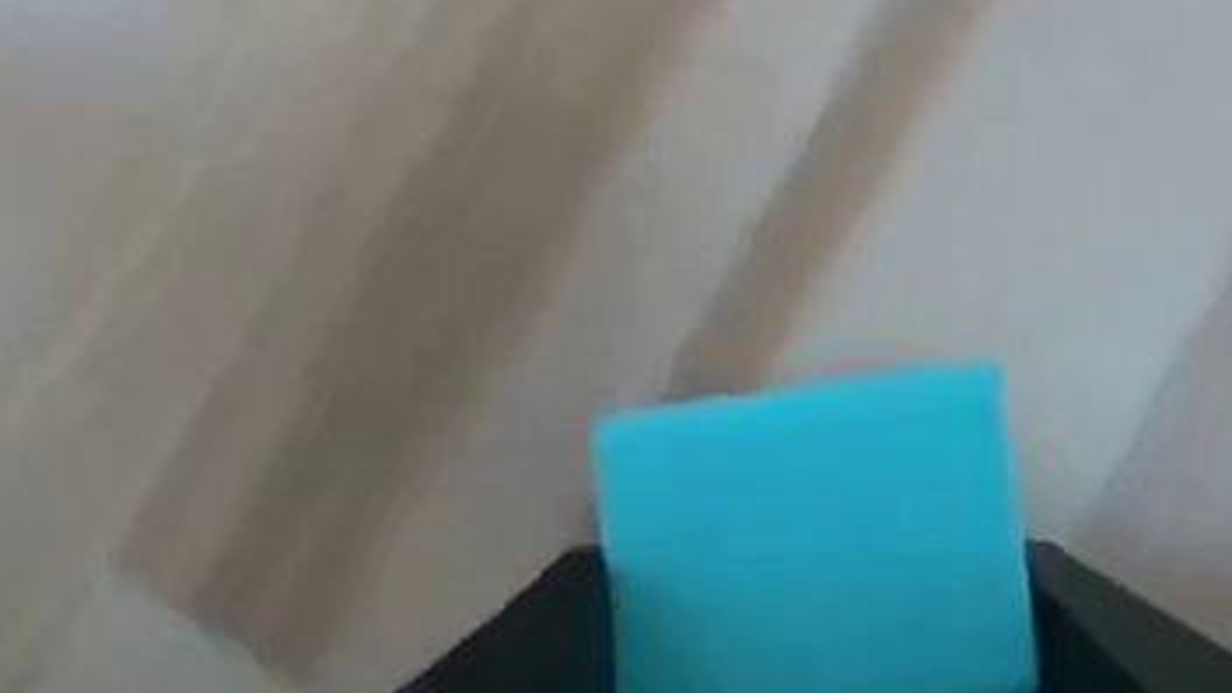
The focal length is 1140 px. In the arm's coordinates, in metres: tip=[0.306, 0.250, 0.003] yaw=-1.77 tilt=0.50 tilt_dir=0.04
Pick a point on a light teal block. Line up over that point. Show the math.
Light teal block: at (806, 505)
Going straight down, the gripper lands at: (802, 595)
Error right in the image: about 0.000 m
Error up in the image: about 0.008 m
Image right, in the arm's axes = (cos(yaw), sin(yaw)) = (cos(-1.77), sin(-1.77)) = (-0.198, -0.980)
Image up, in the arm's axes = (-sin(yaw), cos(yaw)) = (0.980, -0.198)
Move = error right * image right + error up * image up = 0.000 * (-0.198, -0.980) + 0.008 * (0.980, -0.198) = (0.008, -0.002) m
Target = tip + move = (0.306, 0.250) + (0.008, -0.002) = (0.314, 0.248) m
Length of the move = sqrt(0.008^2 + (-0.002)^2) = 0.008 m
Lined up before the move (within 0.02 m)? 0.008 < 0.02, so yes
